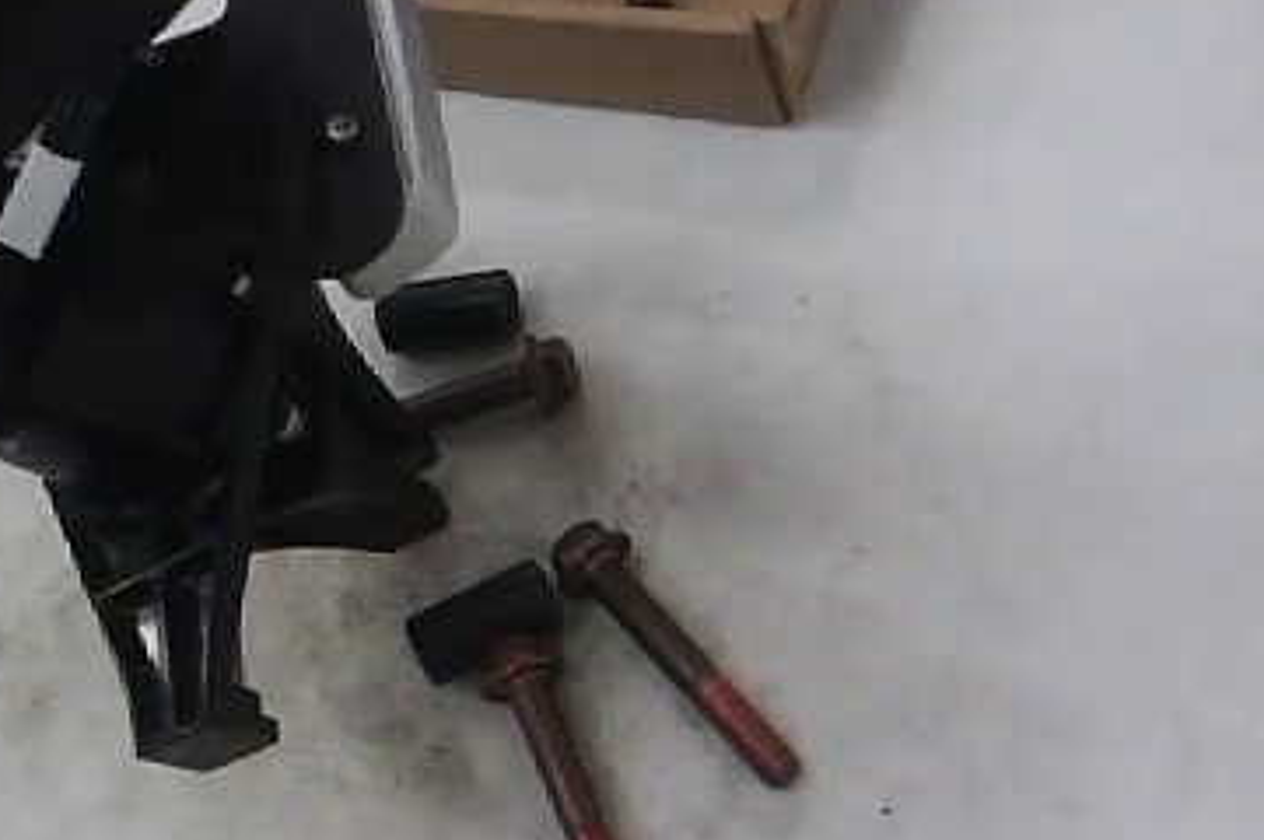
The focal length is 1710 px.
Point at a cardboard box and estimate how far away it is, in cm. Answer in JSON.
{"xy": [526, 12], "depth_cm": 42.3}
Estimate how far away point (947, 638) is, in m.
0.37
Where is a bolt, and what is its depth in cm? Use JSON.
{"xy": [596, 554], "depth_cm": 38.9}
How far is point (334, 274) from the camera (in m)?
0.29
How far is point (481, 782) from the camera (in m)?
0.39
